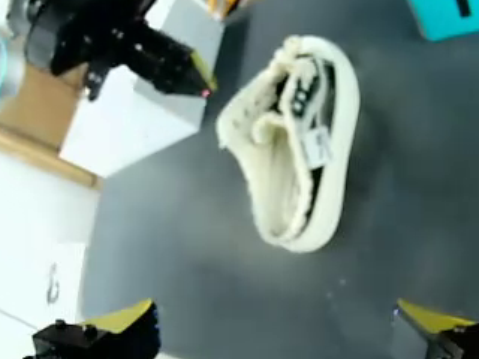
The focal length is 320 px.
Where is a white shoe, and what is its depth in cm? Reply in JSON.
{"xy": [274, 148], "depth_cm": 33.3}
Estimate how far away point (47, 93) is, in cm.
115.9
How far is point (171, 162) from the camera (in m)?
0.547
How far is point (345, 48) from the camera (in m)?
0.386
